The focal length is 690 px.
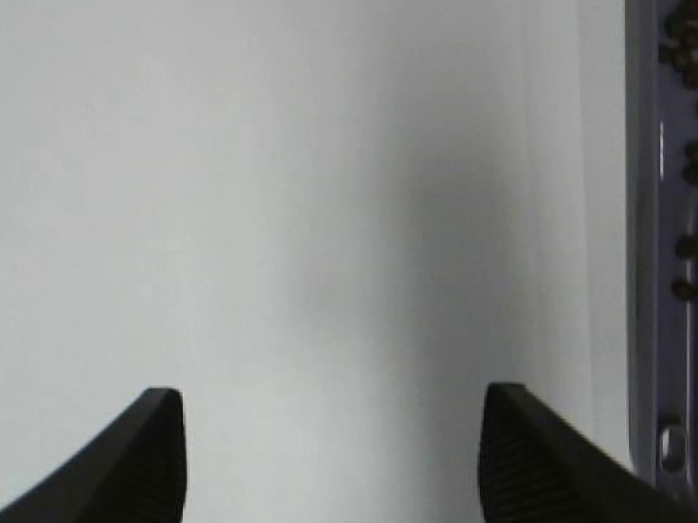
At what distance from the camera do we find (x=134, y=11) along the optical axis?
0.295m

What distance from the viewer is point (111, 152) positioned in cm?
30.0

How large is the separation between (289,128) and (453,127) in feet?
0.228

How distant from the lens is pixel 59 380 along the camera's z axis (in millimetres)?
309

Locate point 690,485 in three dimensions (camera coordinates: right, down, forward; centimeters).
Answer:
(14.4, 9.5, 30.2)

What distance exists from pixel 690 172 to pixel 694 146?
10mm

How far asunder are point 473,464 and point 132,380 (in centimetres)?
15.4

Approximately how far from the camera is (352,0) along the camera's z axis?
0.291 meters

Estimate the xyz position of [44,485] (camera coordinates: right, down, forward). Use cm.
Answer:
(-3.7, 2.7, 8.5)

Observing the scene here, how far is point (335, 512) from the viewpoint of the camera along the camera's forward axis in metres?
0.309

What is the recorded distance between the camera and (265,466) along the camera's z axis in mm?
308

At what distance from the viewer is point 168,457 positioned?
10.8 centimetres

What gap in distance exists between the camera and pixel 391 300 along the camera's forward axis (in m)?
0.299

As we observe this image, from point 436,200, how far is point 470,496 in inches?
5.11

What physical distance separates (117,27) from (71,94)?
3.5 cm

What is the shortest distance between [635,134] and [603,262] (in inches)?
2.12

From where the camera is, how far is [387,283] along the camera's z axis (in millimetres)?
298

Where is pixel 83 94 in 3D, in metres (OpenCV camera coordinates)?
(-0.115, -0.072, 0.298)
